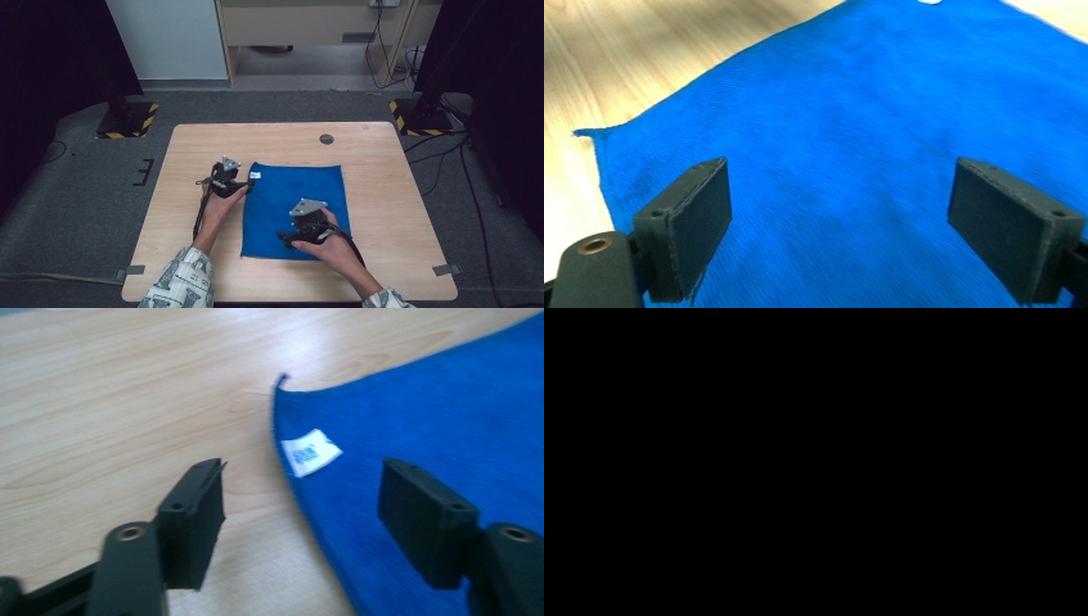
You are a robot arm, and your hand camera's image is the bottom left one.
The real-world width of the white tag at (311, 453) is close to 29 millimetres.
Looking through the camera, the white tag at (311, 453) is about 157 millimetres away.
